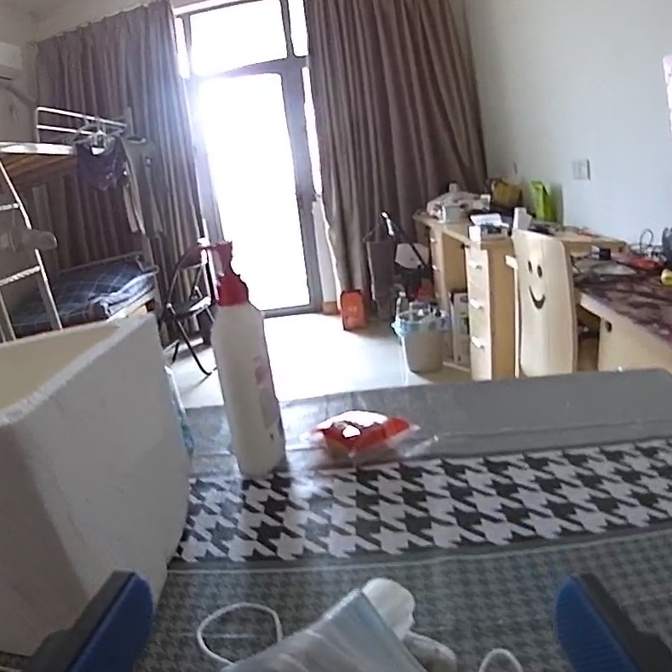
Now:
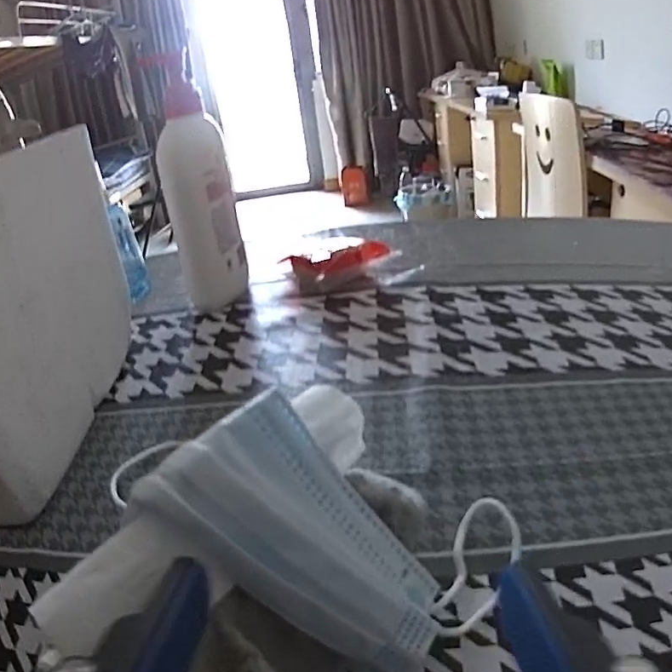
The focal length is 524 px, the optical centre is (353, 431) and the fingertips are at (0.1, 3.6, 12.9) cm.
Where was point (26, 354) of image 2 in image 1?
[120, 529]
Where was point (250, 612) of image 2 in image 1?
out of view
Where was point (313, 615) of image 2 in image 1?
out of view
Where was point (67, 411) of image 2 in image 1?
[151, 572]
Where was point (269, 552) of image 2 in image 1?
out of view
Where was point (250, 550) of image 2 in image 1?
out of view
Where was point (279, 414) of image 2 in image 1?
[364, 609]
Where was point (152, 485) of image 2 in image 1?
[283, 661]
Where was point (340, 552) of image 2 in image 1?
out of view
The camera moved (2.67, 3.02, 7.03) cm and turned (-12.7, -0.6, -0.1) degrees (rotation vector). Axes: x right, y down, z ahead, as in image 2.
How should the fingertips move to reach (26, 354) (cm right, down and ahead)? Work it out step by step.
Same point in image 1: (120, 529)
Lens distortion: too large to triangulate
Depth ≈ 21.3 cm
Right of the camera ≈ -15.6 cm
Down from the camera ≈ -3.7 cm
From the fingertips = (right, down, depth) - fingertips = (-15.6, -3.7, 21.3) - (0.1, 3.6, 12.9) = (-15.7, -7.3, 8.4) cm
Would closing now pinch that exact spot? no
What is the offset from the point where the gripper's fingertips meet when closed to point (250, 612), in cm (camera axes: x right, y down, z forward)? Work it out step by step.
Same point in image 1: out of view, so can't triangulate
Depth ≈ 13.0 cm
Right of the camera ≈ -2.7 cm
Down from the camera ≈ 4.8 cm
From the fingertips = (right, down, depth) - fingertips = (-2.7, 4.8, 13.0) - (0.1, 3.6, 12.9) = (-2.8, 1.2, 0.1) cm
Would closing now pinch that exact spot? maybe
